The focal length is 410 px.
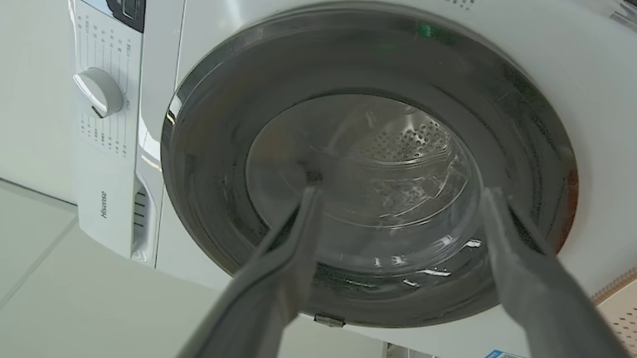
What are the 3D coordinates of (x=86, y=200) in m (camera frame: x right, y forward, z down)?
(-0.329, 0.653, 0.031)

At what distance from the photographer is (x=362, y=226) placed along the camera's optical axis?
624mm

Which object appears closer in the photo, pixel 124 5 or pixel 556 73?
pixel 556 73

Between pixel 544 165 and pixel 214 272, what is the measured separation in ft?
1.698

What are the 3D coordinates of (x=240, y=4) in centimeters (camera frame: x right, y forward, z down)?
(-7.4, 40.9, -16.7)

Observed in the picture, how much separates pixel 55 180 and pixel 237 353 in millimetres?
1763

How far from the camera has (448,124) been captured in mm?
419

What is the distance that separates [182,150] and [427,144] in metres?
0.287

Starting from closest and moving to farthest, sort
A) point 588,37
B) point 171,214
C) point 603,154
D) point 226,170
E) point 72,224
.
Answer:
point 588,37 < point 603,154 < point 226,170 < point 171,214 < point 72,224

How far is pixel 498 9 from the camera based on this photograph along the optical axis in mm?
350

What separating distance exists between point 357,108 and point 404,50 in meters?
0.135

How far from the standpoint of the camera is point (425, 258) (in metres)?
0.603

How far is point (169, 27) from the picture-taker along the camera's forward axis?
0.445 metres

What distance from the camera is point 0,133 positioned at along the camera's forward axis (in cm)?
151.0

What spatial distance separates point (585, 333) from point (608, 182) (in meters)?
0.475

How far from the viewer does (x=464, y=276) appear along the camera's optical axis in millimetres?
553

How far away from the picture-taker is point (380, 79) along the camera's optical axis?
1.303 ft

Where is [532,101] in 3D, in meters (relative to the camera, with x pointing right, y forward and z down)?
(0.199, 0.356, -0.074)

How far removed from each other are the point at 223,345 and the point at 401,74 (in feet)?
1.137

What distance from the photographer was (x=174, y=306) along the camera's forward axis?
4.435ft

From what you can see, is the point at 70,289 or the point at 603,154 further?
the point at 70,289

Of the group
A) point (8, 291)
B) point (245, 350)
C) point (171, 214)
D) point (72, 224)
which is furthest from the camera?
point (72, 224)

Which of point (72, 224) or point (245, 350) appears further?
point (72, 224)
